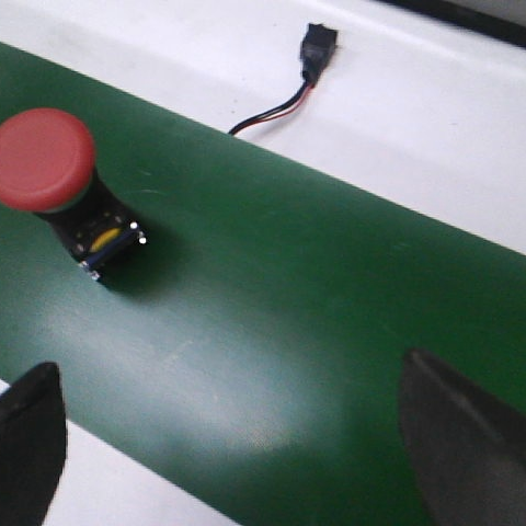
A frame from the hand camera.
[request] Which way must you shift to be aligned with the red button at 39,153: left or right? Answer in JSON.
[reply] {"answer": "left"}
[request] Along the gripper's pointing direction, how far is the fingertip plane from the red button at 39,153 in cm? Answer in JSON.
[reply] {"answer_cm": 6.7}
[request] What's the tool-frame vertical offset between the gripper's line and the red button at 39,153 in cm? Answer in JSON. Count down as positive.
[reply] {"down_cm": -4.0}
